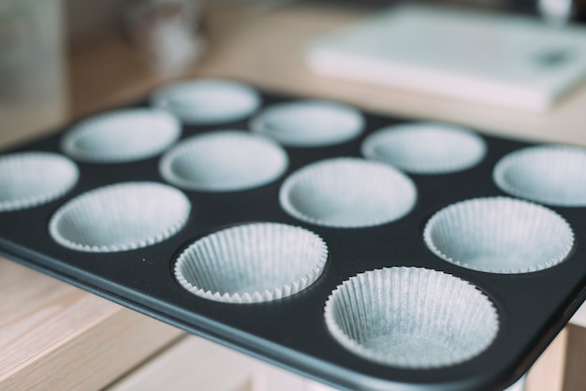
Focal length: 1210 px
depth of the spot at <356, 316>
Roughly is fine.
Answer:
483 mm
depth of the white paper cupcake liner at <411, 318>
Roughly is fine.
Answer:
491 mm
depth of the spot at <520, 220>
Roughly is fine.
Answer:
541 mm
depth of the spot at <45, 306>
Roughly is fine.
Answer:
519 mm
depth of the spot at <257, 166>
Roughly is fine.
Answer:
628 mm
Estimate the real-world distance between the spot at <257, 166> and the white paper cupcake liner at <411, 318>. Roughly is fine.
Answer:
165 mm
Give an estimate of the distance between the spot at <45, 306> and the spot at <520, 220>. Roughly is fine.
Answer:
212 mm
